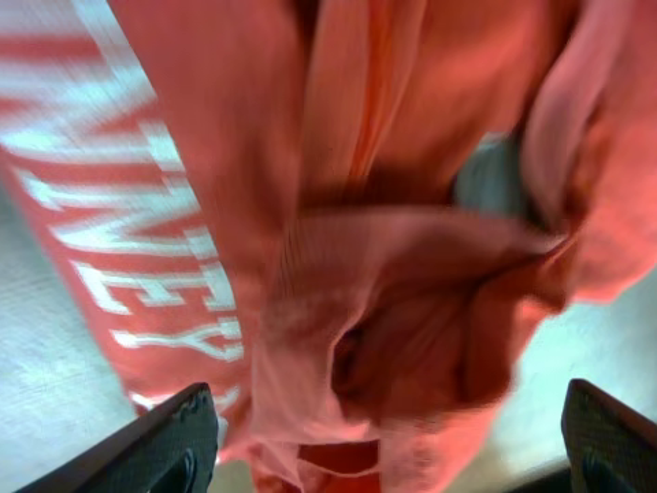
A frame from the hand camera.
Approach-axis distance from fingertips to the red cloth at pixel (232, 141), please. Answer in inches. Number only. 3.0
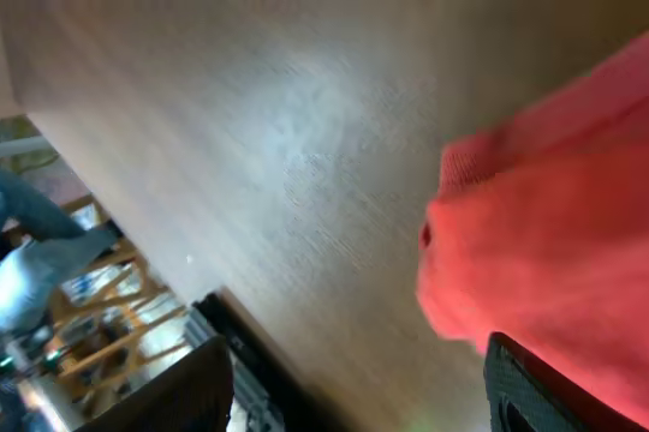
Approach-axis distance from fingertips to the red cloth at pixel (583, 233), please. Answer in inches. Number only. 1.9
